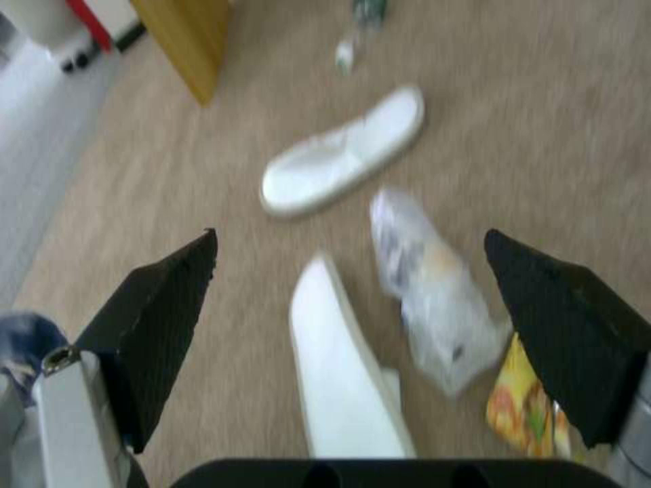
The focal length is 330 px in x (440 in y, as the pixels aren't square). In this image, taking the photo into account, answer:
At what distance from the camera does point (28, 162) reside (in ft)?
4.113

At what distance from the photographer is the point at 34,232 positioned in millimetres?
923

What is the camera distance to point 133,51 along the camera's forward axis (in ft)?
3.882

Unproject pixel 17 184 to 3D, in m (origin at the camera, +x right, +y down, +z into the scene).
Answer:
(-1.143, -0.163, 1.195)

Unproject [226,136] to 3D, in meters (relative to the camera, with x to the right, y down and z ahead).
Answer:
(-0.198, -0.158, 0.644)

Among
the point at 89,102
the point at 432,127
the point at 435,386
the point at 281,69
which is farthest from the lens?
the point at 89,102

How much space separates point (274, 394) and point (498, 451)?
22.8 centimetres

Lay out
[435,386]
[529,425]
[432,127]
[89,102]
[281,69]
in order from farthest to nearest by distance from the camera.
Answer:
[89,102] > [281,69] > [432,127] > [435,386] > [529,425]

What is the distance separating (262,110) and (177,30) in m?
0.276

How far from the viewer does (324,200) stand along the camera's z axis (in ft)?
1.471

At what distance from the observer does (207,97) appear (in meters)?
0.753

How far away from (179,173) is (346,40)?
0.389m

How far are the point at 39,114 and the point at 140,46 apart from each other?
0.712 m

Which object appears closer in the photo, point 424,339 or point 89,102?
point 424,339

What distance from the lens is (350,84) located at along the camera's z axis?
53.1 cm

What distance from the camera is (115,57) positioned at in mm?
1274

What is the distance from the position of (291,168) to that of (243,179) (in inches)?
5.24

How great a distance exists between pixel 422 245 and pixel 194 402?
324mm

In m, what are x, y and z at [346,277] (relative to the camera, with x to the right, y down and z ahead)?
(0.025, 0.031, 0.388)

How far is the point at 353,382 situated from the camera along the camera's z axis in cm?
29.0

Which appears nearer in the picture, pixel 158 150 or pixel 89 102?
pixel 158 150

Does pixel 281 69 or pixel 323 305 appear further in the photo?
pixel 281 69

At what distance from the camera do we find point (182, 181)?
2.137 ft
